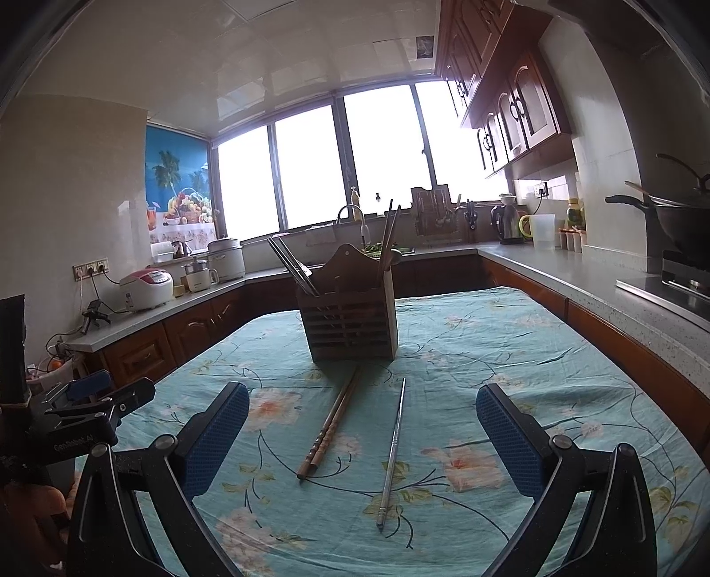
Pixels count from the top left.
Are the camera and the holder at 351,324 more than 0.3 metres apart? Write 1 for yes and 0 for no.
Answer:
1
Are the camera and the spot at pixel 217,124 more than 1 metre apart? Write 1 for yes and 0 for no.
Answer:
1
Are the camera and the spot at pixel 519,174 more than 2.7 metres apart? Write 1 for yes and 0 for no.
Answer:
0
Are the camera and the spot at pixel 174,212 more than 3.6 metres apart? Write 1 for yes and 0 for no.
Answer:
0
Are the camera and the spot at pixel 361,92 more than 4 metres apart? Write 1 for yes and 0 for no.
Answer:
0
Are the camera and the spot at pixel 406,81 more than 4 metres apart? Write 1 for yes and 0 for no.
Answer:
0
